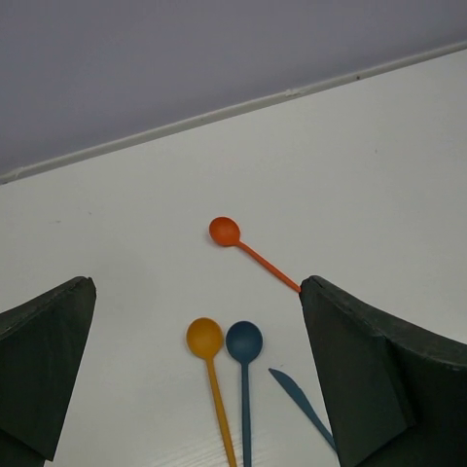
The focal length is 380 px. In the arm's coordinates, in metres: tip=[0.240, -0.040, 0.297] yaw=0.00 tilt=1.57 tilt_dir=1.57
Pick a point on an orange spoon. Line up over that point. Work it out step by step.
Orange spoon: pixel (224, 229)
Where the gripper would land: (242, 440)
Offset right in the picture ≈ -0.009 m
Offset up in the picture ≈ 0.261 m
Picture right, in the arm's axes = (cos(yaw), sin(yaw)) = (cos(0.00), sin(0.00)) = (1.000, 0.000)
Picture up, in the arm's axes = (-sin(yaw), cos(yaw)) = (0.000, 1.000)
Move = offset right × picture right + offset up × picture up = -0.009 × (1.000, 0.000) + 0.261 × (0.000, 1.000) = (-0.009, 0.261) m
Target = tip + move = (0.240, -0.040) + (-0.009, 0.261) = (0.231, 0.221) m
Distance to move = √((-0.009)² + 0.261²) = 0.261 m
Lined up before moving (within 0.02 m)? 0.261 ≥ 0.02, so no
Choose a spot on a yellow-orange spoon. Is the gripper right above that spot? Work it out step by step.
Yellow-orange spoon: pixel (204, 336)
Where the gripper would land: (242, 440)
Offset right in the picture ≈ -0.037 m
Offset up in the picture ≈ 0.109 m
Picture right, in the arm's axes = (cos(yaw), sin(yaw)) = (cos(0.00), sin(0.00)) = (1.000, 0.000)
Picture up, in the arm's axes = (-sin(yaw), cos(yaw)) = (0.000, 1.000)
Move = offset right × picture right + offset up × picture up = -0.037 × (1.000, 0.000) + 0.109 × (0.000, 1.000) = (-0.037, 0.109) m
Target = tip + move = (0.240, -0.040) + (-0.037, 0.109) = (0.203, 0.069) m
Distance to move = √((-0.037)² + 0.109²) = 0.115 m
Lined up (within 0.02 m)? 0.115 ≥ 0.02, so no
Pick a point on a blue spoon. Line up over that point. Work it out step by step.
Blue spoon: pixel (243, 338)
Where the gripper would land: (242, 440)
Offset right in the picture ≈ 0.007 m
Offset up in the picture ≈ 0.103 m
Picture right, in the arm's axes = (cos(yaw), sin(yaw)) = (cos(0.00), sin(0.00)) = (1.000, 0.000)
Picture up, in the arm's axes = (-sin(yaw), cos(yaw)) = (0.000, 1.000)
Move = offset right × picture right + offset up × picture up = 0.007 × (1.000, 0.000) + 0.103 × (0.000, 1.000) = (0.007, 0.103) m
Target = tip + move = (0.240, -0.040) + (0.007, 0.103) = (0.247, 0.063) m
Distance to move = √(0.007² + 0.103²) = 0.103 m
Lined up before moving (within 0.02 m)? 0.103 ≥ 0.02, so no
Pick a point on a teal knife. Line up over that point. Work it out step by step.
Teal knife: pixel (282, 378)
Where the gripper would land: (242, 440)
Offset right in the picture ≈ 0.046 m
Offset up in the picture ≈ 0.059 m
Picture right, in the arm's axes = (cos(yaw), sin(yaw)) = (cos(0.00), sin(0.00)) = (1.000, 0.000)
Picture up, in the arm's axes = (-sin(yaw), cos(yaw)) = (0.000, 1.000)
Move = offset right × picture right + offset up × picture up = 0.046 × (1.000, 0.000) + 0.059 × (0.000, 1.000) = (0.046, 0.059) m
Target = tip + move = (0.240, -0.040) + (0.046, 0.059) = (0.286, 0.019) m
Distance to move = √(0.046² + 0.059²) = 0.075 m
Lined up before moving (within 0.02 m)? 0.075 ≥ 0.02, so no
